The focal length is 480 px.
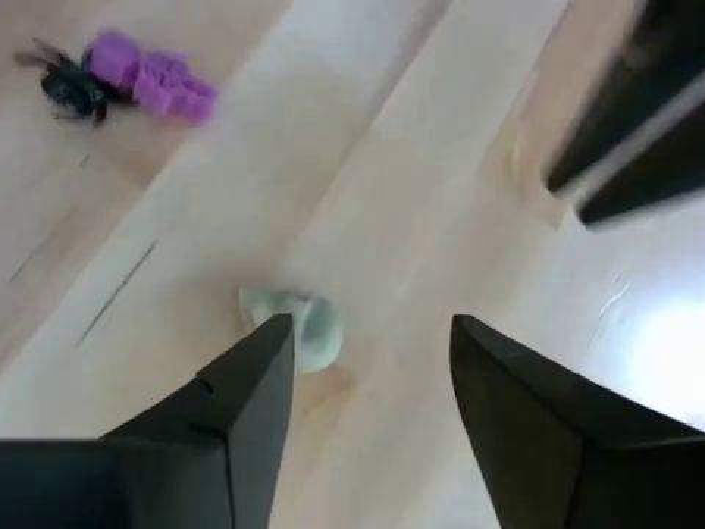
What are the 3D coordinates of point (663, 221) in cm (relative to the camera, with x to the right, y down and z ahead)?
(14.1, -2.0, 22.0)

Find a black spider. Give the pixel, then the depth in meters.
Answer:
[63,81], 0.129 meters

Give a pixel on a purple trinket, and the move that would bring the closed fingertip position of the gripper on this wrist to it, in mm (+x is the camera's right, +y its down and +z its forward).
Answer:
(153, 81), offset (-62, -69, 21)

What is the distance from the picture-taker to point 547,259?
0.193 m

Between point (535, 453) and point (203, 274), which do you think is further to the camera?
point (203, 274)

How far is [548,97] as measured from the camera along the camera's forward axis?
20.3 cm

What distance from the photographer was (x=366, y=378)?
0.160 meters

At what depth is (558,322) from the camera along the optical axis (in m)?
0.192

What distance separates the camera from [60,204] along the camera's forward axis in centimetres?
13.2

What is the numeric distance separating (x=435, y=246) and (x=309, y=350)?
6.0 centimetres

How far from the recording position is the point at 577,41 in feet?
0.701

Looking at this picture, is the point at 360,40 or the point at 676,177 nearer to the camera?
the point at 676,177

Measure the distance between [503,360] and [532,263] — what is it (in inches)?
4.61

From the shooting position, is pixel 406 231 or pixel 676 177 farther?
pixel 406 231

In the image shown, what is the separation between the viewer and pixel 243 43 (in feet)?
0.513

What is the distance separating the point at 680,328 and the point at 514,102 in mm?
126

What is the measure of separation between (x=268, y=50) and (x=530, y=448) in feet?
0.469

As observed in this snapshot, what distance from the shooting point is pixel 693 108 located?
0.122 metres

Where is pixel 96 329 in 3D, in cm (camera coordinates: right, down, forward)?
(-7.2, 1.8, 13.2)
